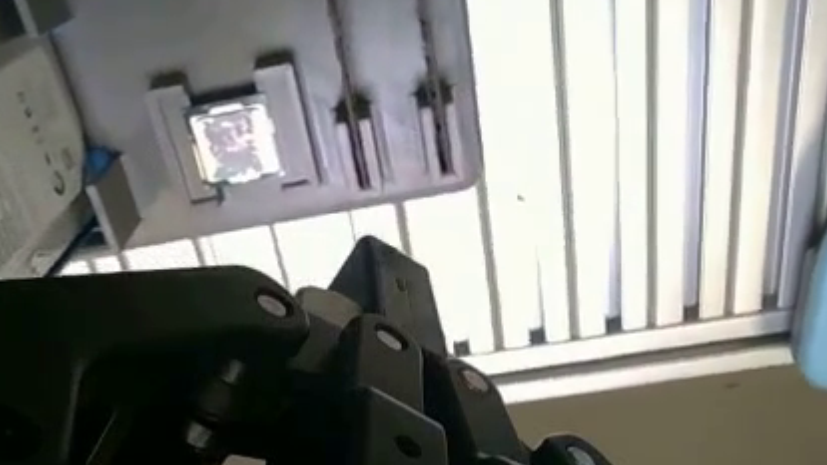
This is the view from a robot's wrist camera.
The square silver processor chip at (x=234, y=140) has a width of 3.6 cm.
